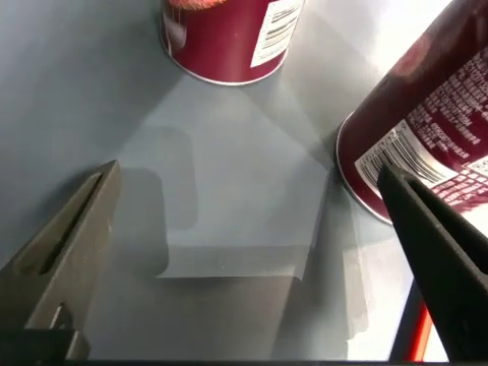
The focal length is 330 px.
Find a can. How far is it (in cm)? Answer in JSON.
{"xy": [226, 36], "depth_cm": 13.6}
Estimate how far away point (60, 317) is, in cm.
7.8
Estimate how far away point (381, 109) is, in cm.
12.0
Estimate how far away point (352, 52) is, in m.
0.18
